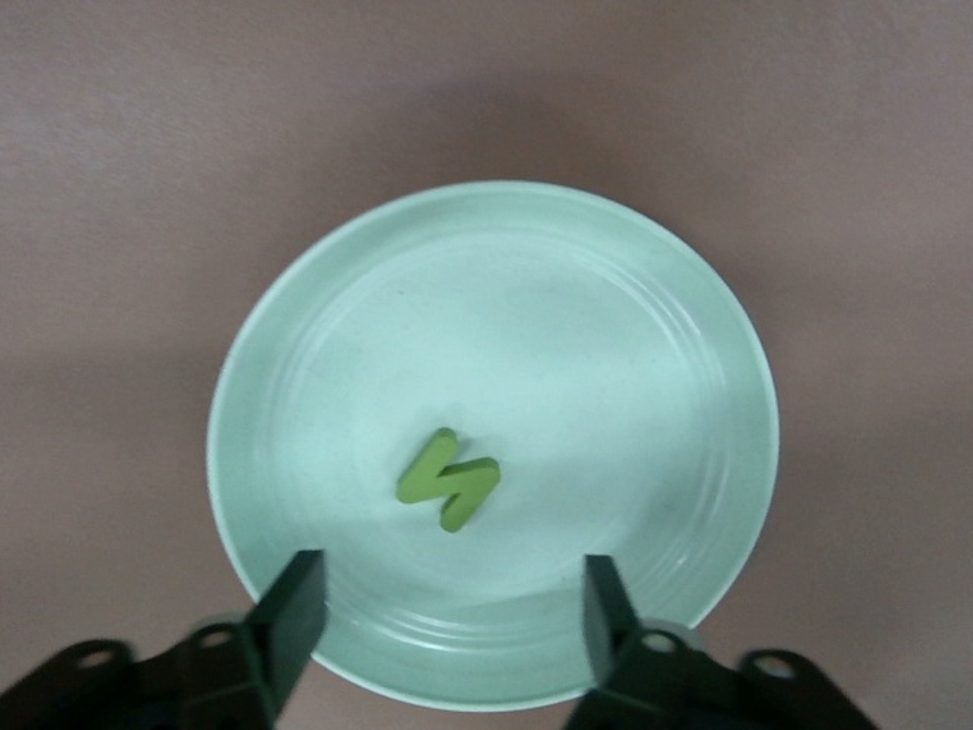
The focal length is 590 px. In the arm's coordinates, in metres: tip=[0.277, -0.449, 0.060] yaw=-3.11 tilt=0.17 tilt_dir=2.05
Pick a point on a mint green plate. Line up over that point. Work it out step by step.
Mint green plate: at (528, 318)
Spot straight below the gripper: (451, 501)
Gap right in the image: about 0.030 m
Gap up in the image: about 0.067 m
Image right, in the arm's axes = (cos(yaw), sin(yaw)) = (cos(-3.11), sin(-3.11)) = (-1.000, -0.032)
Image up, in the arm's axes = (-sin(yaw), cos(yaw)) = (0.032, -1.000)
Move = gap right * image right + gap up * image up = 0.030 * (-1.000, -0.032) + 0.067 * (0.032, -1.000) = (-0.028, -0.068) m
Target = tip + move = (0.277, -0.449) + (-0.028, -0.068) = (0.249, -0.517) m
Length of the move = sqrt((-0.028)^2 + (-0.068)^2) = 0.074 m
Lined up to begin with (within 0.02 m)? 0.074 >= 0.02, so no
